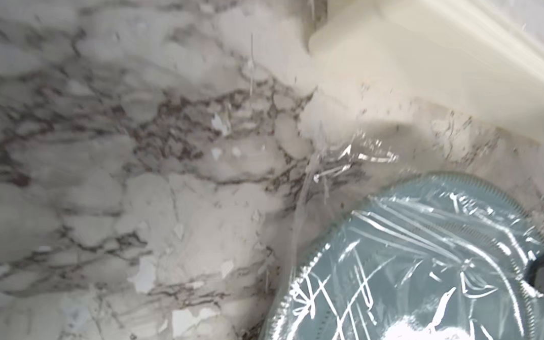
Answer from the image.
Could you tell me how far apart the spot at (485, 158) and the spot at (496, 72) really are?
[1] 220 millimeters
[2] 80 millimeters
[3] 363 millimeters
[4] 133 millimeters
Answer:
[4]
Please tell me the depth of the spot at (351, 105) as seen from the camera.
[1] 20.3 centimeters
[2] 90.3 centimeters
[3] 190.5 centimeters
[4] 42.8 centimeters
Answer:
[1]
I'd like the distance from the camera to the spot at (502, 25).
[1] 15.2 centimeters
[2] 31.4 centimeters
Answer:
[1]
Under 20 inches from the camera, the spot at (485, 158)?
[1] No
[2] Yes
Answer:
[2]
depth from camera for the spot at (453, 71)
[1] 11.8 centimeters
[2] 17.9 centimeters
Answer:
[2]
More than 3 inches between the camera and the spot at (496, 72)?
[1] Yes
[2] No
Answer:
[1]
